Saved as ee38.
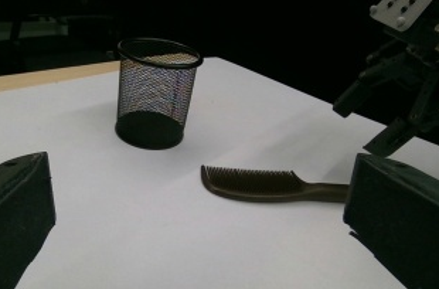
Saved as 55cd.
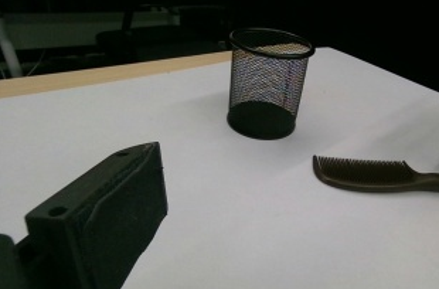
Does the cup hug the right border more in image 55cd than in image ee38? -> Yes
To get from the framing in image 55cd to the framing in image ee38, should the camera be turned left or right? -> Right
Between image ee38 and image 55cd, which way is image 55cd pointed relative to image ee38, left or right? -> Left
